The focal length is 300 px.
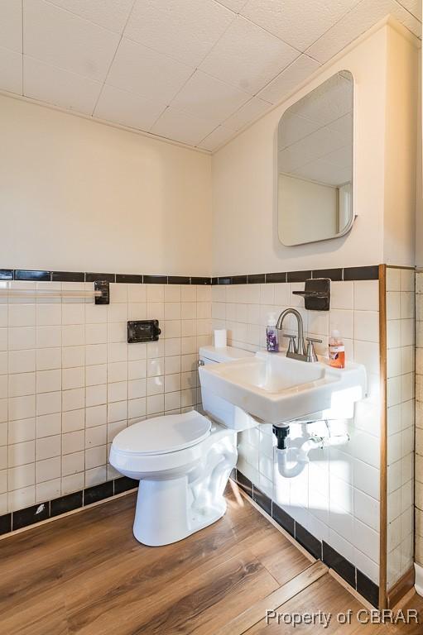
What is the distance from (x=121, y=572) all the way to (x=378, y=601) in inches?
40.3

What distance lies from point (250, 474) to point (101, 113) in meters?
2.15

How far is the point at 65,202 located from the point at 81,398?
41.3 inches

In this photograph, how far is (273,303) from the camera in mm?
1554

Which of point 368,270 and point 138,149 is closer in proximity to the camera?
point 368,270

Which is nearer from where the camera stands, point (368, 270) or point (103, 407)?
point (368, 270)

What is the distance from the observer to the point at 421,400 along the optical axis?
3.94ft

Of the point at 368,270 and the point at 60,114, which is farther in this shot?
the point at 60,114

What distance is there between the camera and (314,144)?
133 cm

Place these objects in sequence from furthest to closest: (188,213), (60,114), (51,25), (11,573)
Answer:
(188,213), (60,114), (11,573), (51,25)

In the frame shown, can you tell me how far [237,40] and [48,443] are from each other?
1996mm

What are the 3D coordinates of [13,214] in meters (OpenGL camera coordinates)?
(-0.96, 0.50, -1.44)

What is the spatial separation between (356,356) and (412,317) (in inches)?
11.6

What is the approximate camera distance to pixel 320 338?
4.28ft

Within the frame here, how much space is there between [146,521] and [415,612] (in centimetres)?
113

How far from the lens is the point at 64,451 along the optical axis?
1.58m

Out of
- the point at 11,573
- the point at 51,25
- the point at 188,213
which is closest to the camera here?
the point at 51,25

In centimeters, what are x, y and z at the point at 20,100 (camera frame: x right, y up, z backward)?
(-93, 105, -144)

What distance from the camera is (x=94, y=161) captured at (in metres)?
1.62

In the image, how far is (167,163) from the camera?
185 centimetres

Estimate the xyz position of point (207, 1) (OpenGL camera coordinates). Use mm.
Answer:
(-14, 1047, -981)

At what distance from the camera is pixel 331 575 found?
125 cm

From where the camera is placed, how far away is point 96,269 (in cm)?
165
